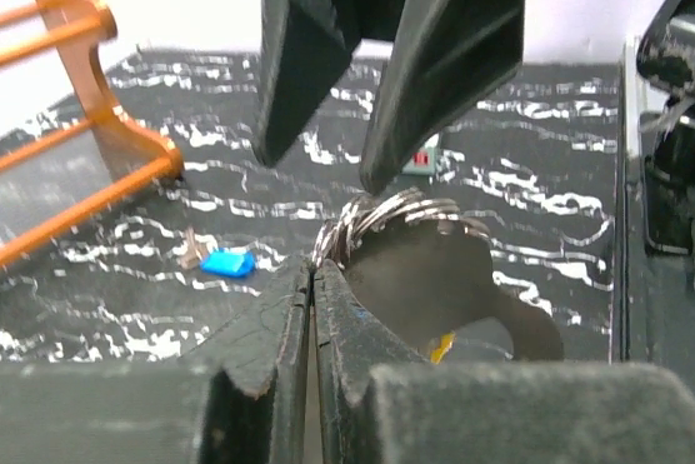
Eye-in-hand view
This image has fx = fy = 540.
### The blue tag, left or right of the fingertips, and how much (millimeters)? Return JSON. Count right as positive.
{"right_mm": -72}

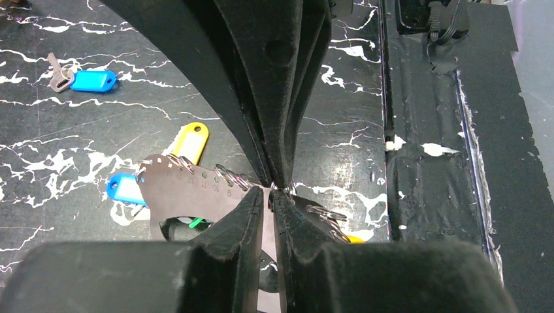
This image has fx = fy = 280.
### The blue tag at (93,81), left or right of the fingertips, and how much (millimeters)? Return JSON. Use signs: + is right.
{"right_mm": -166}

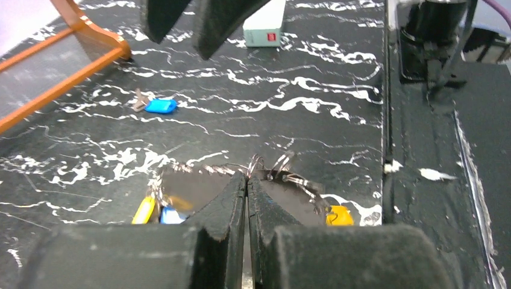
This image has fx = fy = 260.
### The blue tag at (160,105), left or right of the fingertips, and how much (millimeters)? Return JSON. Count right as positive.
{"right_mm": -117}

